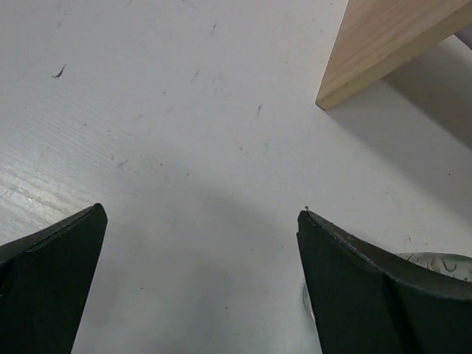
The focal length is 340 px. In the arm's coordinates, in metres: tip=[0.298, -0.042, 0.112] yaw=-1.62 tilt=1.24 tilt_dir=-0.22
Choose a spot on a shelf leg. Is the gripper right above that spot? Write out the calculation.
Shelf leg: at (397, 27)
Going straight down, the gripper lands at: (143, 242)
Error right in the picture ≈ 0.168 m
Error up in the picture ≈ 0.170 m
Picture right, in the arm's axes = (cos(yaw), sin(yaw)) = (cos(-1.62), sin(-1.62)) = (-0.049, -0.999)
Picture up, in the arm's axes = (-sin(yaw), cos(yaw)) = (0.999, -0.049)
Move = error right * picture right + error up * picture up = 0.168 * (-0.049, -0.999) + 0.170 * (0.999, -0.049) = (0.162, -0.176) m
Goal = tip + move = (0.298, -0.042) + (0.162, -0.176) = (0.460, -0.218) m
Length of the move = sqrt(0.162^2 + (-0.176)^2) = 0.239 m
Lined up (within 0.02 m)? 0.239 >= 0.02, so no
